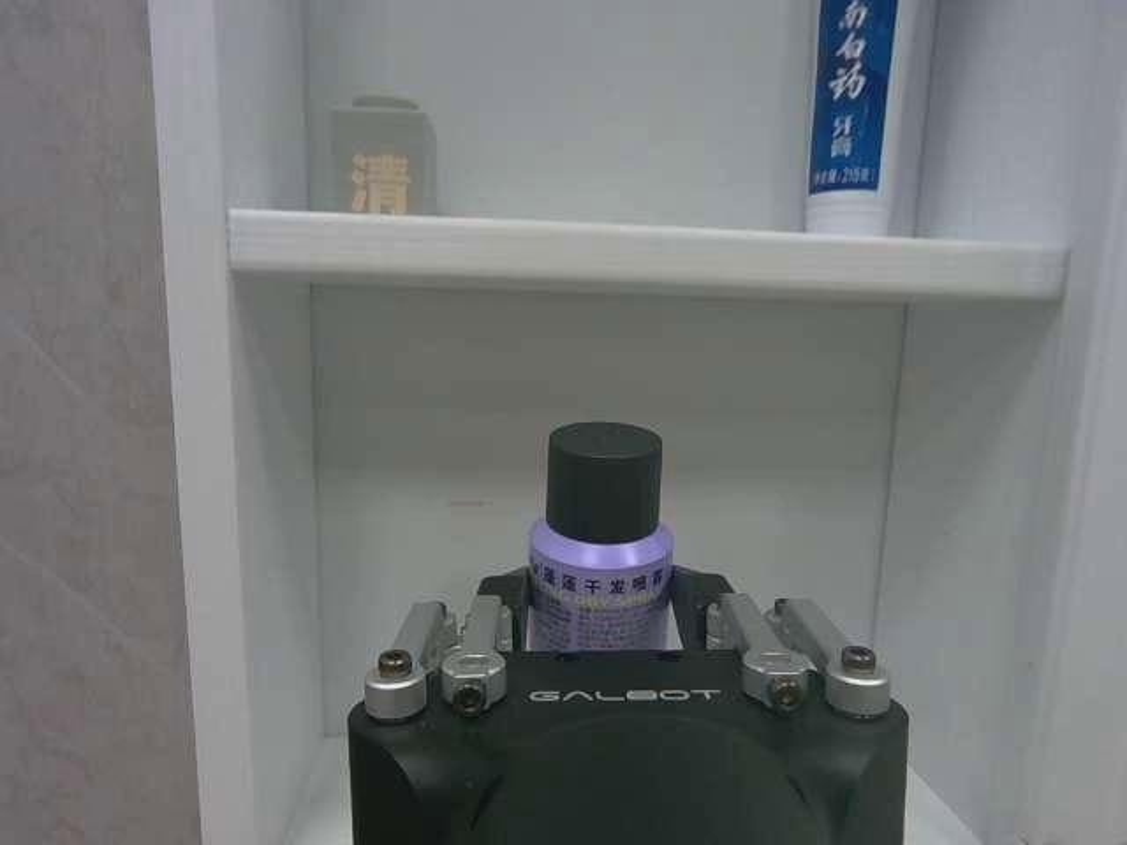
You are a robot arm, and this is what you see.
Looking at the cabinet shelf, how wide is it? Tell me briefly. The cabinet shelf measures 1.9 centimeters across.
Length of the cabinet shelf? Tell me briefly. Along its longest axis, the cabinet shelf measures 24.7 centimeters.
